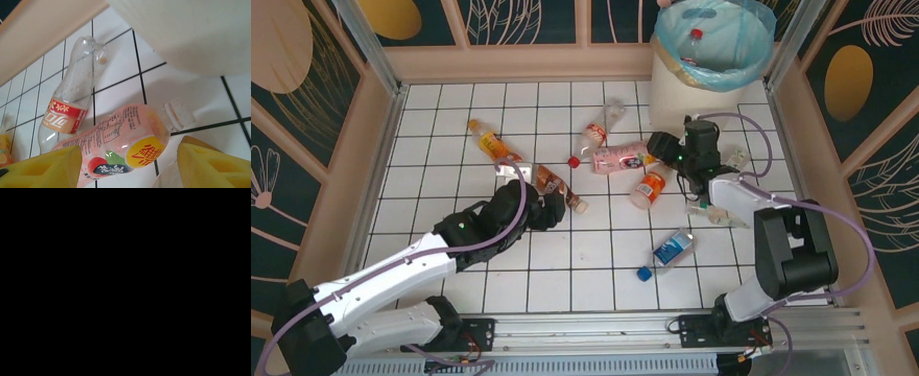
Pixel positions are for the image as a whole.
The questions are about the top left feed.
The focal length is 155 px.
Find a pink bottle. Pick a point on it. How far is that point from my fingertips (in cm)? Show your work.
Where the fingertips would meet: at (128, 152), depth ≈ 9.3 cm
Pink bottle: at (125, 145), depth ≈ 14.5 cm
Ahead = object depth - fingertip depth = 14.5 - 9.3 = 5.2 cm
Right of the fingertips ≈ -0.2 cm
Down from the fingertips ≈ 1.2 cm
Distance = √(ahead² + right² + down²) = √(5.2² + (-0.2)² + 1.2²) = 5.3 cm
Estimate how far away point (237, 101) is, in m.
0.162
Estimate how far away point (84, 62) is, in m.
0.256
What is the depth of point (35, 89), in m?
0.428
